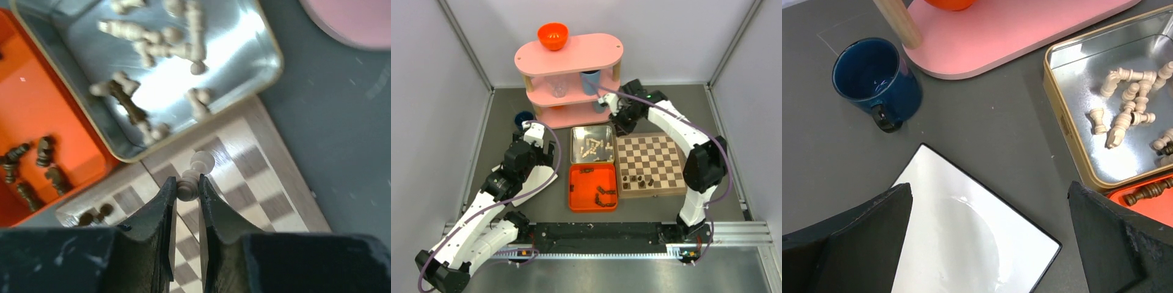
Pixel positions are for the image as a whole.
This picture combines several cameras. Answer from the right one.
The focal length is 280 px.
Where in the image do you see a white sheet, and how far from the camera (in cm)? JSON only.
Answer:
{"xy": [963, 261], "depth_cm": 31.6}

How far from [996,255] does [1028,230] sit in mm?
47

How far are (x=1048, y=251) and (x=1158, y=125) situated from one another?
20.4 centimetres

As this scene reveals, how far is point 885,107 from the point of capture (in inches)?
13.41

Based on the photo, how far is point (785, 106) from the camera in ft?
1.498

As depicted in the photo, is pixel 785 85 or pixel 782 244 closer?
pixel 782 244

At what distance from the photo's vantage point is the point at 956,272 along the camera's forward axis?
0.313 meters

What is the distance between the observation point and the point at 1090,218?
11.3cm

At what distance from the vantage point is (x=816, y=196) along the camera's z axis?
1.293 feet

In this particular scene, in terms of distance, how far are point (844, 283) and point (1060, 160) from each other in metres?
0.299

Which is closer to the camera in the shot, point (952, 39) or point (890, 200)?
point (890, 200)

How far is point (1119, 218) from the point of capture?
90mm

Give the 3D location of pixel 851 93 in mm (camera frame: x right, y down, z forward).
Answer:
(-162, -68, 360)

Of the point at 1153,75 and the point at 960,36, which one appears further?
the point at 960,36

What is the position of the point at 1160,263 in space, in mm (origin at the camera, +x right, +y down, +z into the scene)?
(46, 29, 65)

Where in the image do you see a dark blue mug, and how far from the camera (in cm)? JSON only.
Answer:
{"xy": [874, 78], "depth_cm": 39.7}

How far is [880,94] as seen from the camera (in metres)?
0.326

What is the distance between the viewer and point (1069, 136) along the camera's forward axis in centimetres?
32.5

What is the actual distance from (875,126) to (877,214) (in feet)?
1.081
